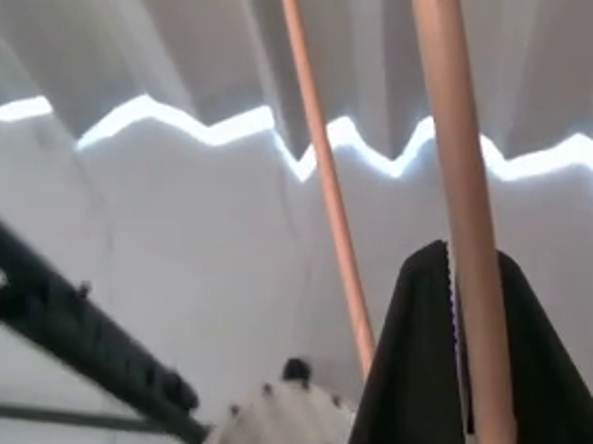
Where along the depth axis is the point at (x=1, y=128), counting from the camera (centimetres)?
140.9 centimetres

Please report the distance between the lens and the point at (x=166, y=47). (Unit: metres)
1.123 metres

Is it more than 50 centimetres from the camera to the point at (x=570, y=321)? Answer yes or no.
yes

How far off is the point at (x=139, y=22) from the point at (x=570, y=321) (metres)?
0.816 metres

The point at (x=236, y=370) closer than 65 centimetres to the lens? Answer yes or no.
no

